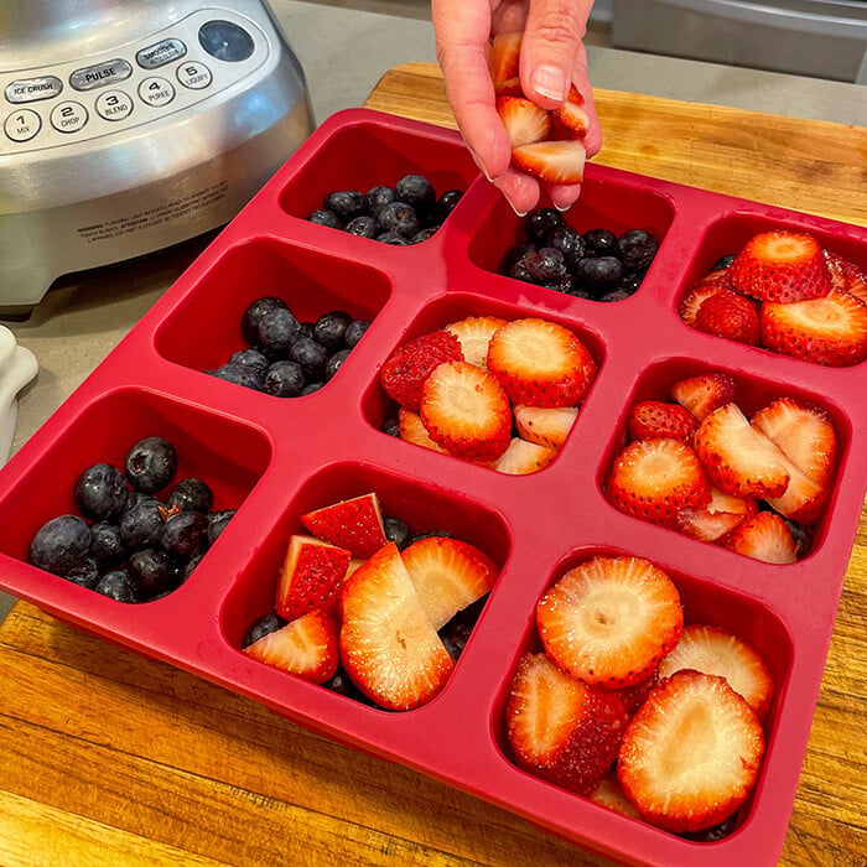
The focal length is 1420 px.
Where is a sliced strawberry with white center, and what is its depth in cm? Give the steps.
Position in the image: (390, 636)
Edges: (369, 559), (410, 707)
Size in the image = √((410 − 369)² + (707 − 559)²) = 154 px
Real size ≈ 4.0 cm
Distance = focal length × real size / size in the image = 1420 × 4.0 / 154 = 36.9 cm
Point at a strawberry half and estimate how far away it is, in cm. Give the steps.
Position in the image: (690, 753)
Edges: (663, 827), (720, 678)
Size in the image = √((720 − 663)² + (827 − 678)²) = 160 px
Real size ≈ 3.9 cm
Distance = focal length × real size / size in the image = 1420 × 3.9 / 160 = 34.6 cm
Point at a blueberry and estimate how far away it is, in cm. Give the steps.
Position in the image: (60, 544)
Edges: (34, 565), (86, 523)
Size in the image = √((86 − 34)² + (565 − 523)²) = 67 px
Real size ≈ 1.8 cm
Distance = focal length × real size / size in the image = 1420 × 1.8 / 67 = 38.1 cm
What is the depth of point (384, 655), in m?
0.360
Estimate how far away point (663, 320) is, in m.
0.424
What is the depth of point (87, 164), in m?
0.453
